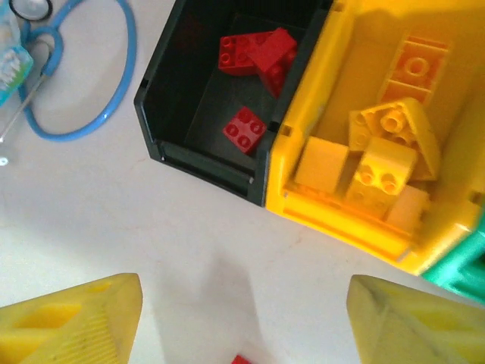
Suppose the picture is shown in a mirror. Does the green bin located at 462,265 then appear on the left?
=> yes
Sliding the black bin located at 163,114 straight sideways out of the frame, which way is the shorter trip, left or right?
=> left
